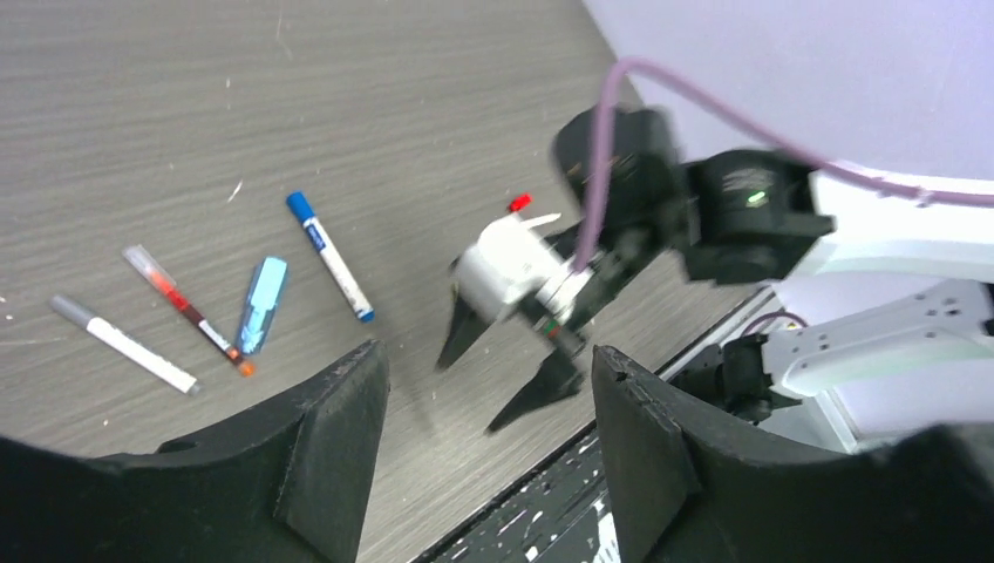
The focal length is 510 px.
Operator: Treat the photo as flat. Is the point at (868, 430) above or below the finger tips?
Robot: below
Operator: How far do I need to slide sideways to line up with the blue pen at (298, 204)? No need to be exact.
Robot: 0.19 m left
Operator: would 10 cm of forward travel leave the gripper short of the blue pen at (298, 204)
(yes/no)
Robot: yes
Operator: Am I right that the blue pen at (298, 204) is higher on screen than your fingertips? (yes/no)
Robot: yes
